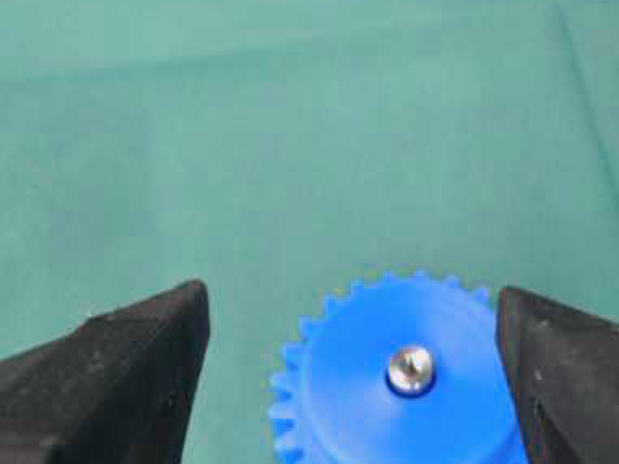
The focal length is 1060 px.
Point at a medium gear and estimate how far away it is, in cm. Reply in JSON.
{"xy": [397, 417], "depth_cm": 27.0}
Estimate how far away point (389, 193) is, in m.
0.35
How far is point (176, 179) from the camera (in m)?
0.36
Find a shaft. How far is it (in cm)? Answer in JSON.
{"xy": [410, 369], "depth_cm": 27.4}
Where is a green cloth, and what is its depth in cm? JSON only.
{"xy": [330, 67], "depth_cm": 38.2}
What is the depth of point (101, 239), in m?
0.35
